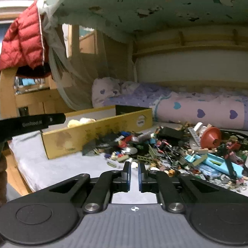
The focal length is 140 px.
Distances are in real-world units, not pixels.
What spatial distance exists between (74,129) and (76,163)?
0.412 feet

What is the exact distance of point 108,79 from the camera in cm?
127.6

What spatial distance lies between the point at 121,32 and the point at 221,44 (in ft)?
3.544

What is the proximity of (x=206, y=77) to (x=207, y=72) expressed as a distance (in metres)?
0.055

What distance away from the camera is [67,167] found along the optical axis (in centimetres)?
37.8

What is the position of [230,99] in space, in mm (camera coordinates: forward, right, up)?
(575, 540, 134)

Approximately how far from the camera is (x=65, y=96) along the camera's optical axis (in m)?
1.019

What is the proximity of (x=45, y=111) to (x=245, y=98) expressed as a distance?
1284 millimetres

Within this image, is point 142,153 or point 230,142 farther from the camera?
point 142,153

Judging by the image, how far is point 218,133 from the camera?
1.059 feet

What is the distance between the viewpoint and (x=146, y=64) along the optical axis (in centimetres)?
165.8

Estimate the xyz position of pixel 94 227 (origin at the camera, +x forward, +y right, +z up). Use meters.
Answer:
(0.042, -0.012, -0.038)

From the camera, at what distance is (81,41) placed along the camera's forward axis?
3.705 feet

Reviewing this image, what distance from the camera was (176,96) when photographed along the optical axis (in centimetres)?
77.9

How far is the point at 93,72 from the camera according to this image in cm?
123.4

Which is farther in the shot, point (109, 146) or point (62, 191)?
point (109, 146)

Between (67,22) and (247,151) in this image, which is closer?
(247,151)

